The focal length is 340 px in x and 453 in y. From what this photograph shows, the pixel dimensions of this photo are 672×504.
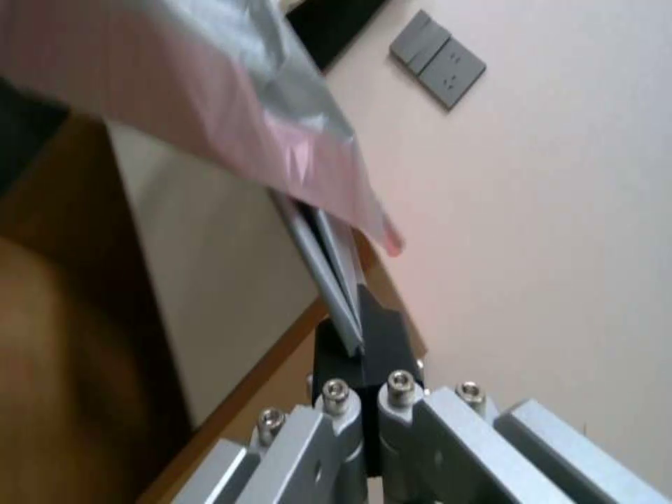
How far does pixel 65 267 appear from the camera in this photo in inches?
19.92

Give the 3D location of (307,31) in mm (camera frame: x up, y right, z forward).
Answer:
(342, -59, 684)

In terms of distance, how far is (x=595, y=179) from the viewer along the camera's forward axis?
0.49 m

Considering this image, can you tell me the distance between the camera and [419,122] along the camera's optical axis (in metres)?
0.62

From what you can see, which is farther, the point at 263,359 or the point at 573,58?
the point at 573,58

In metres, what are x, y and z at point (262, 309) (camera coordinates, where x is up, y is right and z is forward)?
(-0.028, -0.055, 0.249)

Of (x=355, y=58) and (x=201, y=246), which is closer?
(x=201, y=246)

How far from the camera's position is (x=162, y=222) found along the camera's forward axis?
30.4cm

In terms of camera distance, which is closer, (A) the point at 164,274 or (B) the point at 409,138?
(A) the point at 164,274

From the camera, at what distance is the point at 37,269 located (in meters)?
0.46

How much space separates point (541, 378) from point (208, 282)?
0.43 metres

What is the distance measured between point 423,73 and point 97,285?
633mm

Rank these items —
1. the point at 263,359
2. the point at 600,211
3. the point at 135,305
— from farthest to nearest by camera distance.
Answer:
the point at 135,305 → the point at 600,211 → the point at 263,359

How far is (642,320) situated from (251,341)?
1.613 feet

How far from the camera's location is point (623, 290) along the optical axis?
449mm

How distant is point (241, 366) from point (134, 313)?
438mm

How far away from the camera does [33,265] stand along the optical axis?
1.493 feet

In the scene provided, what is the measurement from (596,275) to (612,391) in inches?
4.54

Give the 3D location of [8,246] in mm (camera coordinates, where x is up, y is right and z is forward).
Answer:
(11, -429, 439)

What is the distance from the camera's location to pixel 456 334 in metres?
0.51

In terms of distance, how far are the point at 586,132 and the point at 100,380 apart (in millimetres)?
754

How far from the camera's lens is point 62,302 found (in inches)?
18.28

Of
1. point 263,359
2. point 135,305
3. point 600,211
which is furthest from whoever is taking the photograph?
point 135,305
